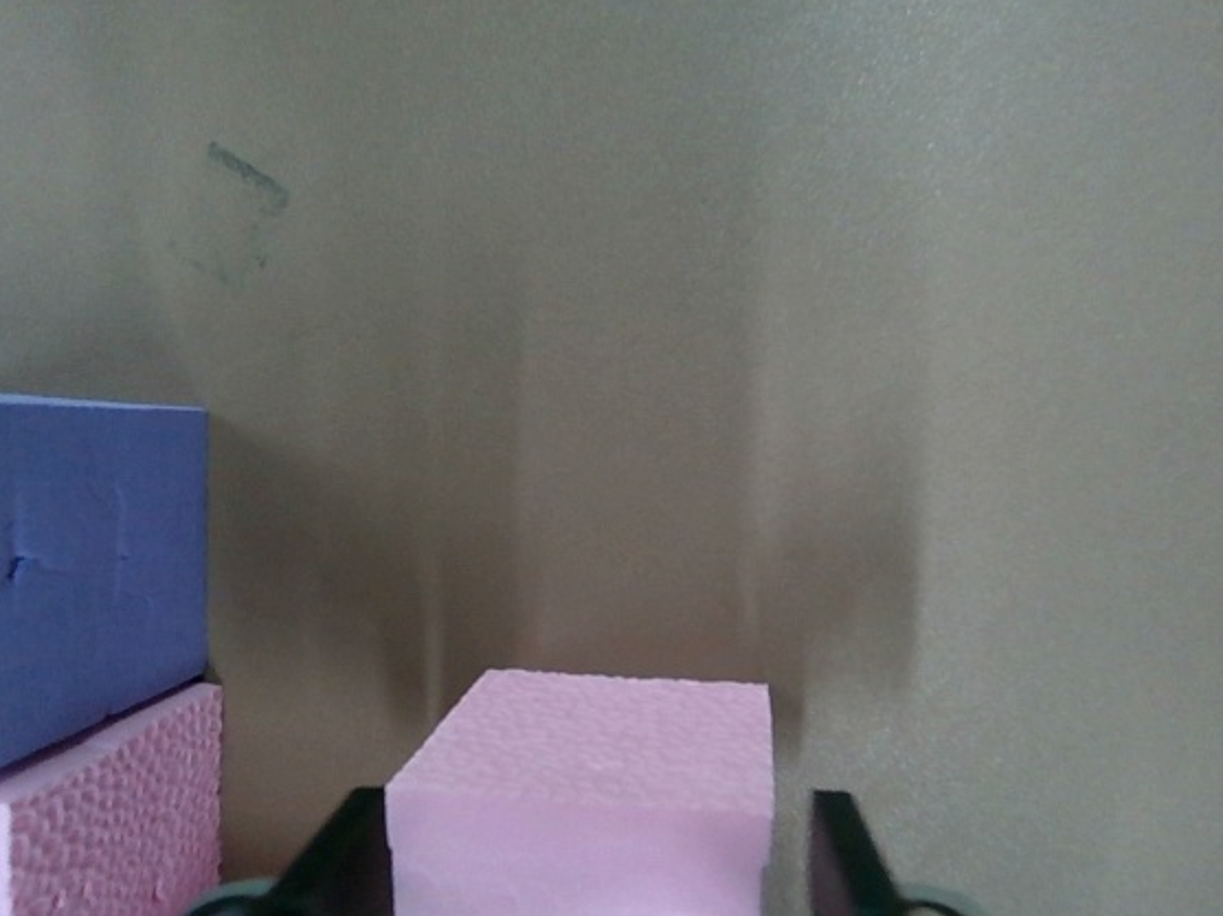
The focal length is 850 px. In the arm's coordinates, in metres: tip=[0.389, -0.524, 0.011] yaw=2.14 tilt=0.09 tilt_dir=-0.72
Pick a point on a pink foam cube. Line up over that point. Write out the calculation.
Pink foam cube: pixel (582, 818)
Where the gripper would land: (601, 851)
Gap right in the picture ≈ 0.004 m
Gap up in the picture ≈ 0.025 m
Picture right, in the arm's axes = (cos(yaw), sin(yaw)) = (cos(2.14), sin(2.14)) = (-0.539, 0.842)
Picture up, in the arm's axes = (-sin(yaw), cos(yaw)) = (-0.842, -0.539)
Move = gap right × picture right + gap up × picture up = 0.004 × (-0.539, 0.842) + 0.025 × (-0.842, -0.539) = (-0.023, -0.010) m
Goal = tip + move = (0.389, -0.524) + (-0.023, -0.010) = (0.366, -0.534) m
Distance to move = √((-0.023)² + (-0.010)²) = 0.025 m
Lined up already (within 0.02 m)? 0.025 ≥ 0.02, so no
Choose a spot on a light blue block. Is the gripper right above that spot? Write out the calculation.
Light blue block: pixel (73, 497)
Where the gripper would land: (601, 851)
Gap right in the picture ≈ -0.088 m
Gap up in the picture ≈ 0.072 m
Picture right, in the arm's axes = (cos(yaw), sin(yaw)) = (cos(2.14), sin(2.14)) = (-0.539, 0.842)
Picture up, in the arm's axes = (-sin(yaw), cos(yaw)) = (-0.842, -0.539)
Move = gap right × picture right + gap up × picture up = -0.088 × (-0.539, 0.842) + 0.072 × (-0.842, -0.539) = (-0.013, -0.113) m
Goal = tip + move = (0.389, -0.524) + (-0.013, -0.113) = (0.376, -0.637) m
Distance to move = √((-0.013)² + (-0.113)²) = 0.114 m
Lined up (within 0.02 m)? 0.114 ≥ 0.02, so no
